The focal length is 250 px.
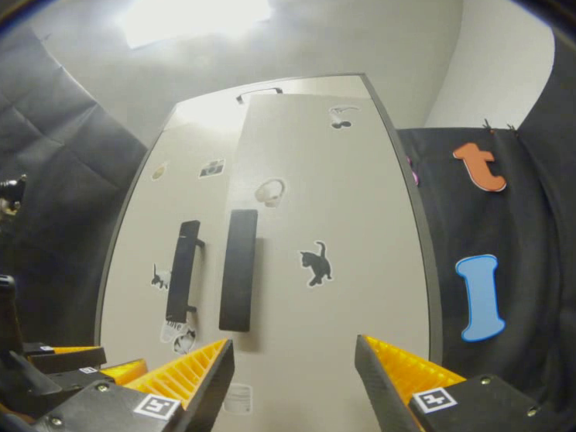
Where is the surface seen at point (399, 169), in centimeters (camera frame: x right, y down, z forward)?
(16.1, -7.9, 33.1)

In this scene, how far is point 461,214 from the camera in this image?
0.696m

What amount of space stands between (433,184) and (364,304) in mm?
747

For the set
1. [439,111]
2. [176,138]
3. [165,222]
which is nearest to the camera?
[165,222]

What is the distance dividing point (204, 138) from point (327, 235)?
36.5 cm

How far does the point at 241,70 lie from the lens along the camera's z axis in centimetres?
165.4

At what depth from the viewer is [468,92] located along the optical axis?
121.1 centimetres

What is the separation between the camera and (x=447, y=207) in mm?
728

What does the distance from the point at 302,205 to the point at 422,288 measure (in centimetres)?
19.1

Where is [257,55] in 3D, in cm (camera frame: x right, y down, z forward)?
(-23.3, -142.1, 152.7)

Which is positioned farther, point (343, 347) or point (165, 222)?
point (165, 222)

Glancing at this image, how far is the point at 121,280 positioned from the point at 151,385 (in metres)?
0.349

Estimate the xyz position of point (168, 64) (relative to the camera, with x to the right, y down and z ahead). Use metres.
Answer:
(-0.960, -1.431, 1.483)

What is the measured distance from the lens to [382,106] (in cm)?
42.7

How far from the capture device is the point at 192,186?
413mm

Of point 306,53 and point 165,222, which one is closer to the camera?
point 165,222

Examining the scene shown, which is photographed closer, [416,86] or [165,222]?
[165,222]

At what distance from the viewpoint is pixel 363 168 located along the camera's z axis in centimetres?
34.4

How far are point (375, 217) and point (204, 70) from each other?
2.051 meters

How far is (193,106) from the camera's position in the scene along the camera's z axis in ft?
1.926

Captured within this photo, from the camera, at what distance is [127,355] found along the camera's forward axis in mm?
263

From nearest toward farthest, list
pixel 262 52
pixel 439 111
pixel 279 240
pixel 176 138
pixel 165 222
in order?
pixel 279 240 < pixel 165 222 < pixel 176 138 < pixel 262 52 < pixel 439 111

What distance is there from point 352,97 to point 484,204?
0.633 metres
